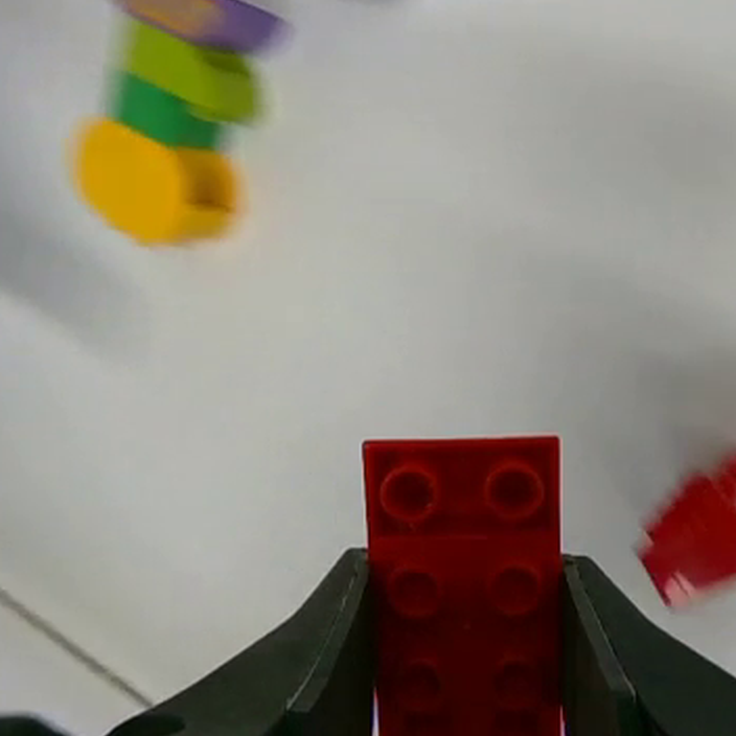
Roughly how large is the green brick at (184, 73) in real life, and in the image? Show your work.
Actual span ~ 5.1 cm
Edge pixels: (126, 54), (259, 98)
Span in pixels = sqrt((259 - 126)**2 + (98 - 54)**2) = 140 px
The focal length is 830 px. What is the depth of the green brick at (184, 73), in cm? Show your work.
Depth = focal length * actual span / span in pixels = 830 * 5.1 / 140 = 30.2 cm
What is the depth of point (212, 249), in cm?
34.8
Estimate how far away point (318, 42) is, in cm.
30.6
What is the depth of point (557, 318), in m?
0.29
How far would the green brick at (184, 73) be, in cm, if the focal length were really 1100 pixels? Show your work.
Depth = focal length * actual span / span in pixels = 1100 * 5.1 / 140 = 40.1 cm
